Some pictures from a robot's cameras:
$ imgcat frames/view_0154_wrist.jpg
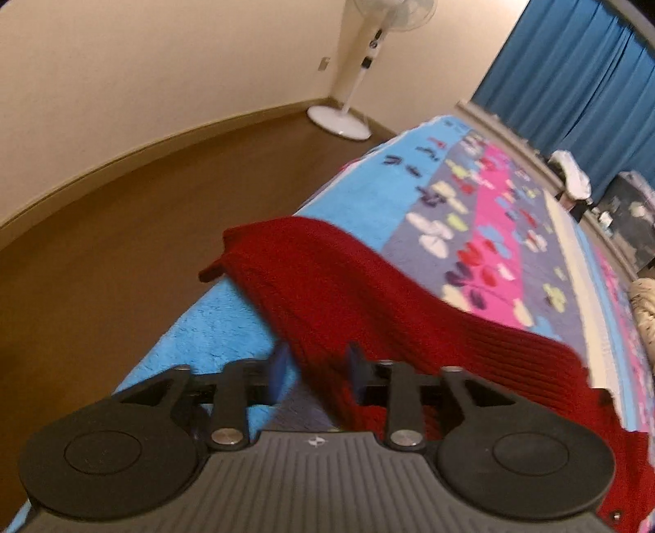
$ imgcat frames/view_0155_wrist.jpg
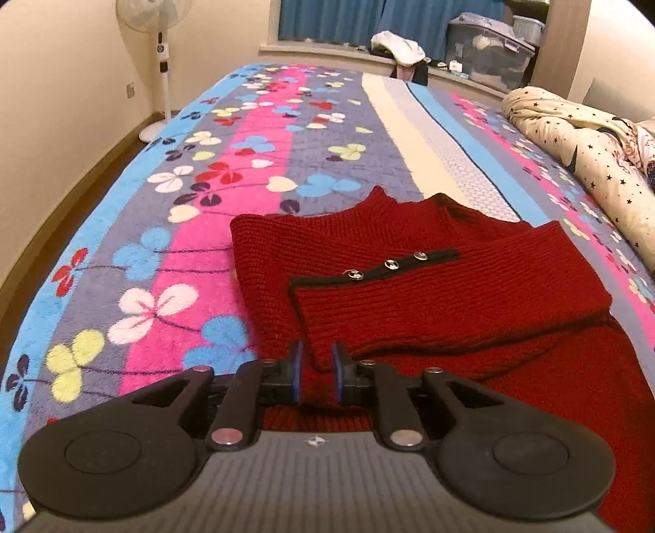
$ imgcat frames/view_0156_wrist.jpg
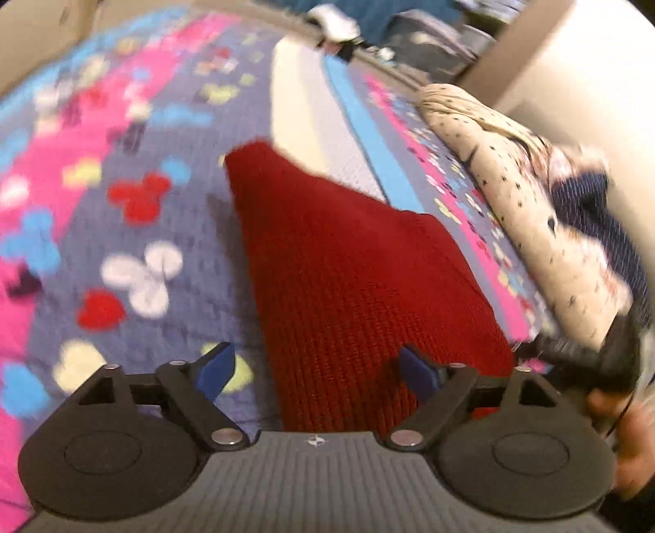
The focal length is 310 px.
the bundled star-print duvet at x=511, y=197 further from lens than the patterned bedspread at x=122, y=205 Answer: Yep
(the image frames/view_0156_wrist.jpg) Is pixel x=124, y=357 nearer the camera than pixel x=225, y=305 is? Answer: Yep
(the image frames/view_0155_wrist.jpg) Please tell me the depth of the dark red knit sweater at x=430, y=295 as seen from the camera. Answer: Around 24 centimeters
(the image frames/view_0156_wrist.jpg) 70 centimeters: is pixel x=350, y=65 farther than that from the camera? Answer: Yep
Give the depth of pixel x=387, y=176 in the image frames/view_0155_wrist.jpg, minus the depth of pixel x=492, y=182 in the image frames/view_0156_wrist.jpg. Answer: -41 centimeters
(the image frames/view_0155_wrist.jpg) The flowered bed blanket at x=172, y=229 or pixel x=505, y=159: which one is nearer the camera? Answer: The flowered bed blanket at x=172, y=229
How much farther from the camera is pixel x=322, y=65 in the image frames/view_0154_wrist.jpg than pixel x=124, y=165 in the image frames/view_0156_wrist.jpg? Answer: 118 centimeters
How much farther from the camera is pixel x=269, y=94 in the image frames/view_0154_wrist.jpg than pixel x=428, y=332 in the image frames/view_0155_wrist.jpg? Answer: 107 centimeters
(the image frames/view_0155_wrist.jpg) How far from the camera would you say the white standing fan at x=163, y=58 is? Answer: Around 125 centimeters
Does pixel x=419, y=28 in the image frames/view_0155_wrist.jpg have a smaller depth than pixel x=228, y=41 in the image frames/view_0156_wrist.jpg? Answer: Nope
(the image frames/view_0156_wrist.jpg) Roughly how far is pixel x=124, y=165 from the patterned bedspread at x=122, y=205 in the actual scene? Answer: Around 6 centimeters
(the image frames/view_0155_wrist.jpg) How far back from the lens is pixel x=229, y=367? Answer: Around 21 centimeters
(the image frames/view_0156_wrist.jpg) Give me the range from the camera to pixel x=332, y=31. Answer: Around 144 centimeters
